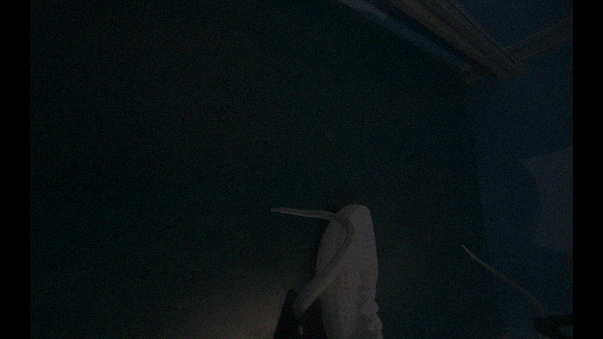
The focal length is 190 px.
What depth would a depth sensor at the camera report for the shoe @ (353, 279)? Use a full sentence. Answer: Relative to the camera, the shoe @ (353, 279) sits at a depth of 200 mm.
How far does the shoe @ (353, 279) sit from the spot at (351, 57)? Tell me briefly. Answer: The spot at (351, 57) and the shoe @ (353, 279) are 292 mm apart.
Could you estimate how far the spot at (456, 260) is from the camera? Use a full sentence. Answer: The spot at (456, 260) appears at a camera distance of 447 mm.
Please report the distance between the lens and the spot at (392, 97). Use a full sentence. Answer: The distance from the camera to the spot at (392, 97) is 346 mm.
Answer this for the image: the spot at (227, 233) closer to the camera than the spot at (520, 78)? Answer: Yes.
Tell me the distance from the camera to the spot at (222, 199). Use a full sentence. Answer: Relative to the camera, the spot at (222, 199) sits at a depth of 180 mm.
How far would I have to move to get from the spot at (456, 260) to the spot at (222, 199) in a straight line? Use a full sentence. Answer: The distance from the spot at (456, 260) to the spot at (222, 199) is 544 mm.
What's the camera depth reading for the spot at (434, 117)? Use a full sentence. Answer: Judging by eye, the spot at (434, 117) is 431 mm from the camera.
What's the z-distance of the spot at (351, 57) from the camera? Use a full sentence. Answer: In this image, the depth of the spot at (351, 57) is roughly 292 mm.
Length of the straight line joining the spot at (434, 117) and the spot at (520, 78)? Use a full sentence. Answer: In the real scene, the spot at (434, 117) and the spot at (520, 78) are separated by 296 mm, point to point.
